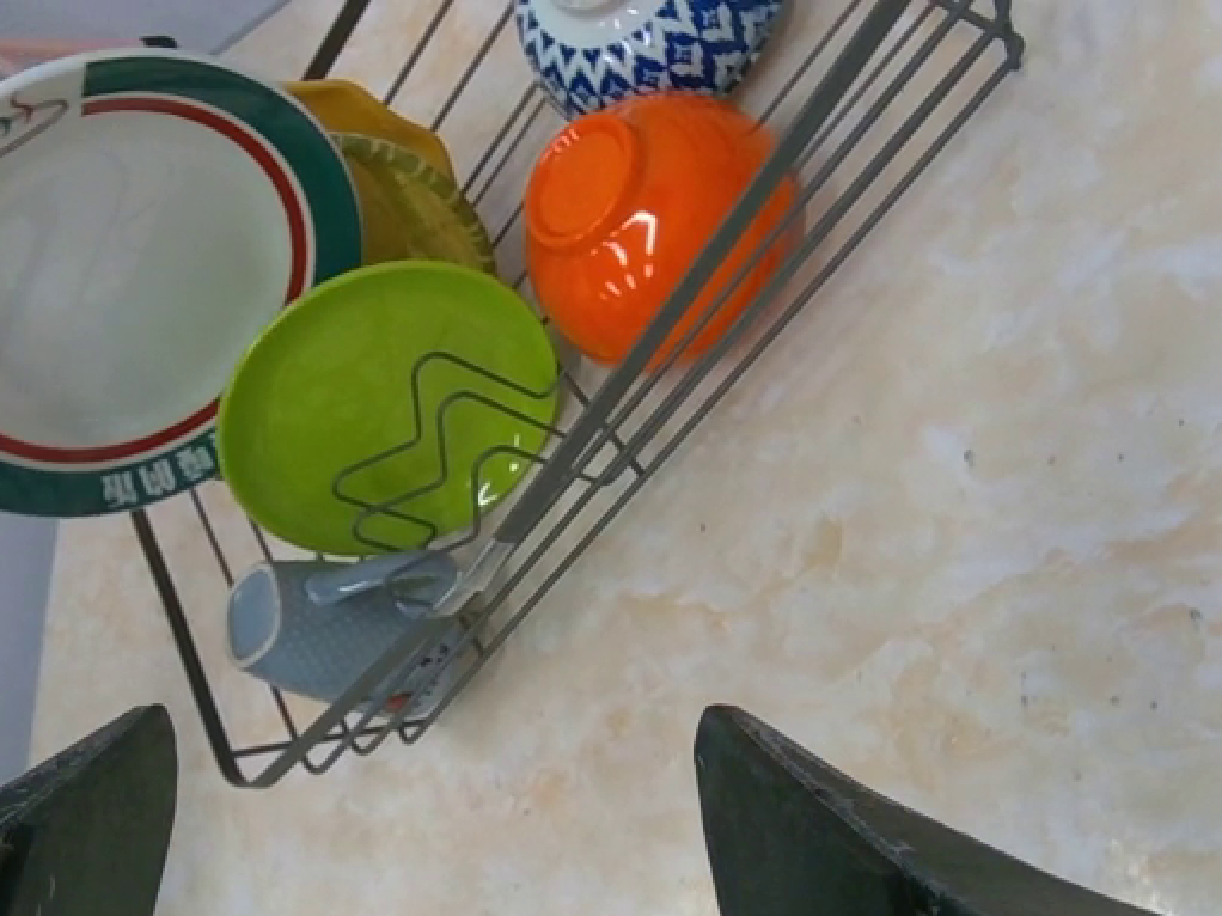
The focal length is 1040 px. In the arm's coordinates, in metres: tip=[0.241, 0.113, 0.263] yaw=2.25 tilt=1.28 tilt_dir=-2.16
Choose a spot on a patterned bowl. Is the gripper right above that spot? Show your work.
Patterned bowl: pixel (608, 49)
Spot straight below the gripper: (1013, 812)
Error right in the picture ≈ -0.082 m
Error up in the picture ≈ 0.293 m
Picture right, in the arm's axes = (cos(yaw), sin(yaw)) = (cos(2.25), sin(2.25)) = (-0.628, 0.778)
Picture up, in the arm's axes = (-sin(yaw), cos(yaw)) = (-0.778, -0.628)
Move = error right · picture right + error up · picture up = -0.082 · (-0.628, 0.778) + 0.293 · (-0.778, -0.628) = (-0.176, -0.248) m
Target = tip + move = (0.241, 0.113) + (-0.176, -0.248) = (0.065, -0.135) m
Length of the move = √((-0.176)² + (-0.248)²) = 0.304 m
Lined up (within 0.02 m)? 0.304 ≥ 0.02, so no
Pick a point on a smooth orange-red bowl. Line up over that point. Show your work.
Smooth orange-red bowl: pixel (644, 173)
Spot straight below the gripper: (1013, 812)
Error right in the picture ≈ -0.065 m
Error up in the picture ≈ 0.221 m
Picture right, in the arm's axes = (cos(yaw), sin(yaw)) = (cos(2.25), sin(2.25)) = (-0.628, 0.778)
Picture up, in the arm's axes = (-sin(yaw), cos(yaw)) = (-0.778, -0.628)
Move = error right · picture right + error up · picture up = -0.065 · (-0.628, 0.778) + 0.221 · (-0.778, -0.628) = (-0.131, -0.189) m
Target = tip + move = (0.241, 0.113) + (-0.131, -0.189) = (0.110, -0.076) m
Length of the move = √((-0.131)² + (-0.189)²) = 0.230 m
Lined up to begin with (within 0.02 m)? 0.230 ≥ 0.02, so no
